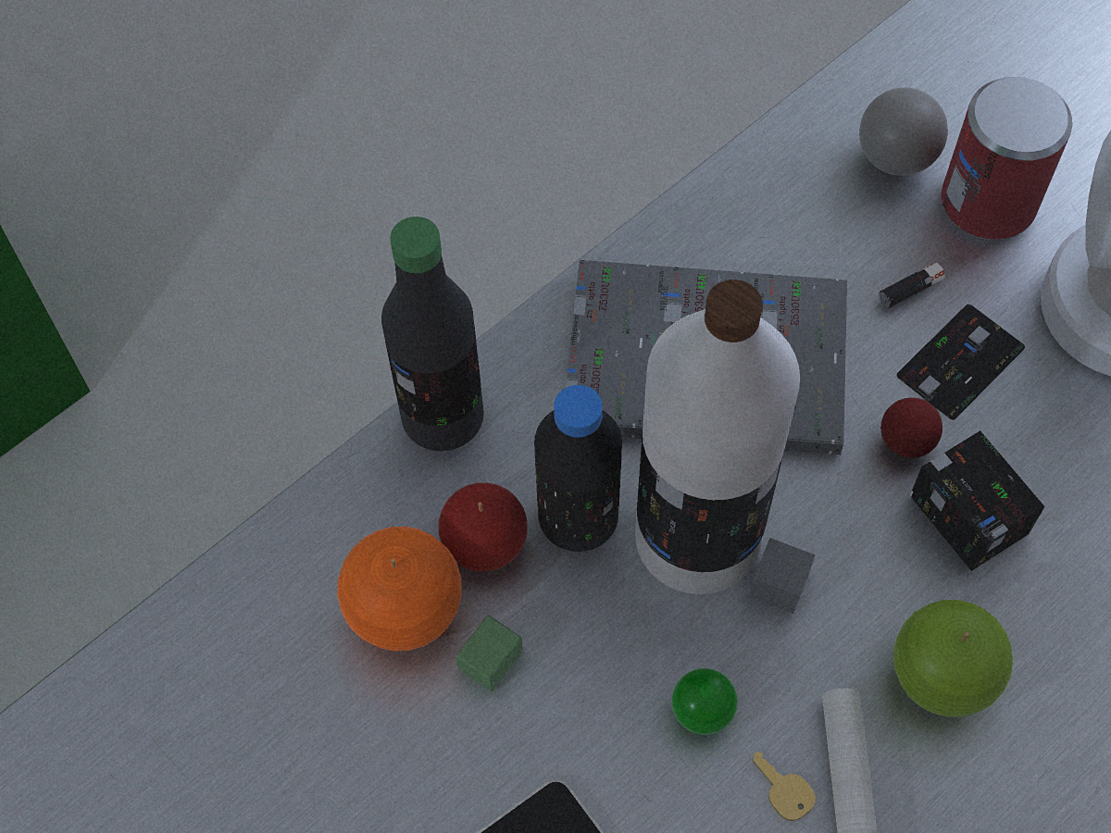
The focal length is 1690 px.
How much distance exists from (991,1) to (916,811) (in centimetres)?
68.4

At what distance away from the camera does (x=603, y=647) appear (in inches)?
45.00

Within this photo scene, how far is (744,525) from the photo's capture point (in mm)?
1069

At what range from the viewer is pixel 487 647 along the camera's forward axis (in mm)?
1115

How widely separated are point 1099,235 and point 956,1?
0.339 metres

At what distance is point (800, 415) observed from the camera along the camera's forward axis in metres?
1.203

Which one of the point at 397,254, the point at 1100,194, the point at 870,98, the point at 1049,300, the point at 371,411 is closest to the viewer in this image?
the point at 397,254

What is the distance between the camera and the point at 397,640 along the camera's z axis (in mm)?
1098

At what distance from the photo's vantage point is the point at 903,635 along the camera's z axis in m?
1.093

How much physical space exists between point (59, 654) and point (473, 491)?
1.174 meters

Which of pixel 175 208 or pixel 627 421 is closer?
pixel 627 421

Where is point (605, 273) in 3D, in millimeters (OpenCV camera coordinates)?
(37, -106, 1260)

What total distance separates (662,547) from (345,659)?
227 millimetres

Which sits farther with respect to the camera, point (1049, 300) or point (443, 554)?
point (1049, 300)

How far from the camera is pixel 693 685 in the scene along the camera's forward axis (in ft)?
3.567

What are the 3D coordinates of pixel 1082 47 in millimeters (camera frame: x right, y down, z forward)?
(428, -299, 1374)

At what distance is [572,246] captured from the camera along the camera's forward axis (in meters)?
2.408
